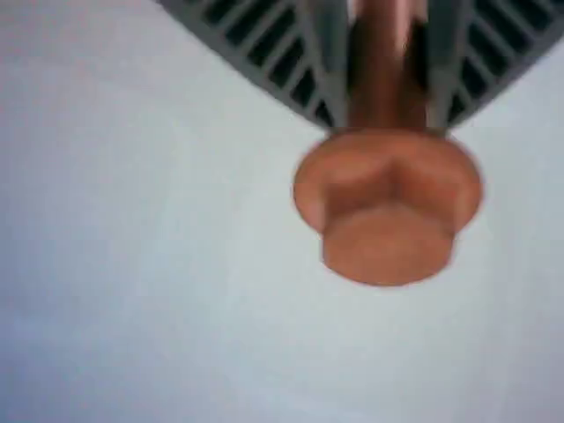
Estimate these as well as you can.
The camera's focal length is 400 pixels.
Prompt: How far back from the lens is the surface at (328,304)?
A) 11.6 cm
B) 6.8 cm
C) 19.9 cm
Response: C) 19.9 cm

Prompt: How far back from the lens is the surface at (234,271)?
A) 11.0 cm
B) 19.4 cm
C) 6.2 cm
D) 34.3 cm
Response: B) 19.4 cm

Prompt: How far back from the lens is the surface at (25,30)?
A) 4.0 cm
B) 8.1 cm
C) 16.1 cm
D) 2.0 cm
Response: C) 16.1 cm

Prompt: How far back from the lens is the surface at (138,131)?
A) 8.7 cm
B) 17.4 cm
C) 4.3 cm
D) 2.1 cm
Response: B) 17.4 cm

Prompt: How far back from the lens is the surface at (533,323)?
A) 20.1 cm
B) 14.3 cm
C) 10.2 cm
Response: A) 20.1 cm

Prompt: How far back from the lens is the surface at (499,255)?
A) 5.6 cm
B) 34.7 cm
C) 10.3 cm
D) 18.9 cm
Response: D) 18.9 cm

